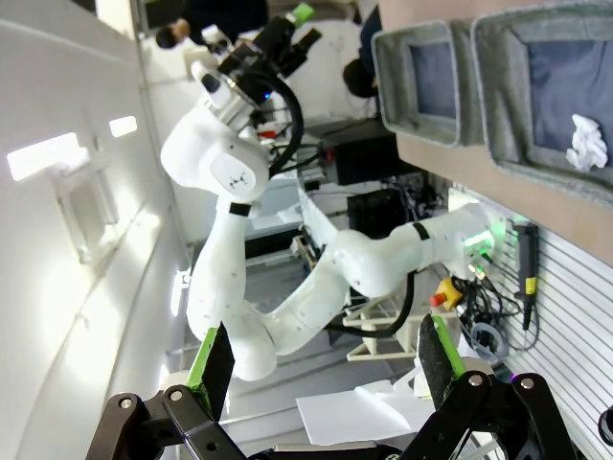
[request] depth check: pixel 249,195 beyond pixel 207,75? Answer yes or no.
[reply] Yes.
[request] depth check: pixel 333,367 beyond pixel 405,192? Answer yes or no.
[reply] Yes.
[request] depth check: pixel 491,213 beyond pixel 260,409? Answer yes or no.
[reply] No.
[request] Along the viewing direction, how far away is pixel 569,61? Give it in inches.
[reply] 12.3
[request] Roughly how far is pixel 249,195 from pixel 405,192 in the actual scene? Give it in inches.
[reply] 97.9
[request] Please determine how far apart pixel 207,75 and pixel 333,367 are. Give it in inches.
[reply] 153.3
